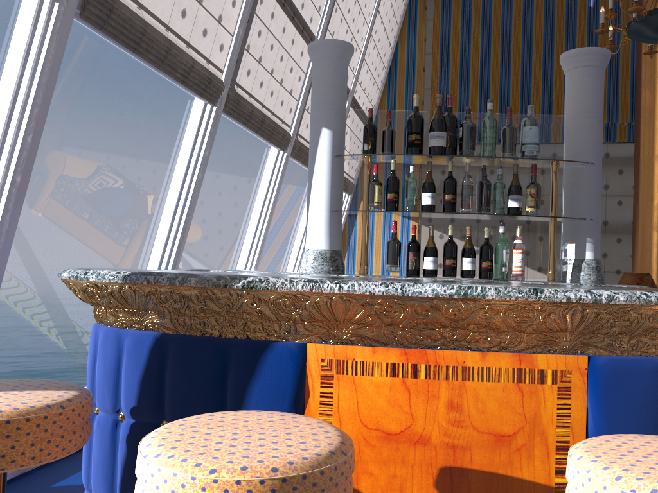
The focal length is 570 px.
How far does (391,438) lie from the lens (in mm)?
1417

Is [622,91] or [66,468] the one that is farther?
[622,91]

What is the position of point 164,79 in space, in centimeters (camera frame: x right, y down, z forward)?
(-791, -774, 2545)

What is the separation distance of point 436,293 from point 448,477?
464mm

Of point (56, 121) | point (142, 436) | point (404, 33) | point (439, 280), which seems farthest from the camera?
point (56, 121)

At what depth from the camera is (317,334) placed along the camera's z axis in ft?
4.73

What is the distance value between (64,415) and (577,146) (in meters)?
2.46

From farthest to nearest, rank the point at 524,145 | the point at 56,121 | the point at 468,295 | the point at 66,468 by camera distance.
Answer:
1. the point at 56,121
2. the point at 66,468
3. the point at 524,145
4. the point at 468,295

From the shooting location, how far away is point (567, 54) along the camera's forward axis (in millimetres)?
2776

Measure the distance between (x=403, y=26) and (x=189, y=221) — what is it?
5.58 meters

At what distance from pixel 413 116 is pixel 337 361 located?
156 centimetres

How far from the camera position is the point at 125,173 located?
24.2m

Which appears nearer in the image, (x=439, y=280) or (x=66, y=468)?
(x=439, y=280)

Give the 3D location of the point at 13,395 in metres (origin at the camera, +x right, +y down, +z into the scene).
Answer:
(-0.72, 0.31, 1.25)

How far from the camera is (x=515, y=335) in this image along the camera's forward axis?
139cm

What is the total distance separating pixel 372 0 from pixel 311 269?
16.1 feet

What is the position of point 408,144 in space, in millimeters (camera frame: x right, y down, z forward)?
(313, -507, 2661)

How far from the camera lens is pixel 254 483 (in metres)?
0.86

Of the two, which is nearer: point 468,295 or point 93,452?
point 468,295

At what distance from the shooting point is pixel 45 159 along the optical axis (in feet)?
72.4

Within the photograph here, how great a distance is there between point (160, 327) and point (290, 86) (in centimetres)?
382

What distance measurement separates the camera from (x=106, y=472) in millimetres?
1591

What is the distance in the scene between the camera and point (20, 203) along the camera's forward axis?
96.0 inches
